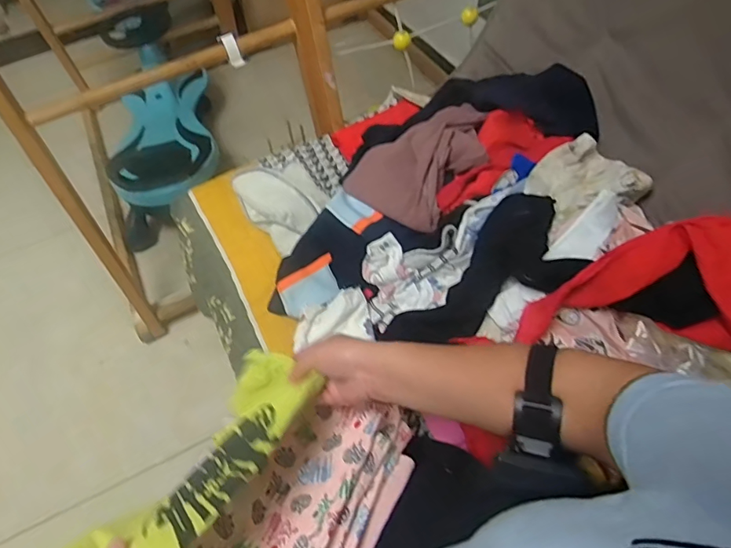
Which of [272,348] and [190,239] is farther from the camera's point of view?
[190,239]

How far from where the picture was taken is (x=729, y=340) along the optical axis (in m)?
0.539

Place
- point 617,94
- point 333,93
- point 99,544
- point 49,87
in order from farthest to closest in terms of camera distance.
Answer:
point 49,87 > point 333,93 > point 617,94 > point 99,544

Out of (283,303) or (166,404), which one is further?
(166,404)

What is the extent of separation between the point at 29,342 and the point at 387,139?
3.522ft

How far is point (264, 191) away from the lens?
83.4cm

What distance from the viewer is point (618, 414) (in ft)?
1.188

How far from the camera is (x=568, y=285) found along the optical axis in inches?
24.37

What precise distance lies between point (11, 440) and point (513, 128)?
4.215 ft

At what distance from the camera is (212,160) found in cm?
129.3

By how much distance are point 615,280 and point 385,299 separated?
31.2cm

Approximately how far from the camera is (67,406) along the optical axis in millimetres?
1122

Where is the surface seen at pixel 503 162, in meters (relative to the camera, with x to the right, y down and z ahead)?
(0.223, -0.183, 0.793)

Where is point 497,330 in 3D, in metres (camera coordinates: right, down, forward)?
(0.183, 0.079, 0.688)

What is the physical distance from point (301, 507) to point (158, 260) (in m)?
1.059

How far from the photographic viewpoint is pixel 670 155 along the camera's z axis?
2.486 feet

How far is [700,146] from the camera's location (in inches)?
27.83

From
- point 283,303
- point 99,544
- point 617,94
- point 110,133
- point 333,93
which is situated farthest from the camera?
point 110,133

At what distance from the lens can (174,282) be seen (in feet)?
4.295

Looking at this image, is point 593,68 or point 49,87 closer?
point 593,68

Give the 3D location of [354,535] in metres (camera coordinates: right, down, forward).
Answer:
(-0.013, 0.266, 0.495)

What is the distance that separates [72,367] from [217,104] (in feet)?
3.503

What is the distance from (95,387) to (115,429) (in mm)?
130
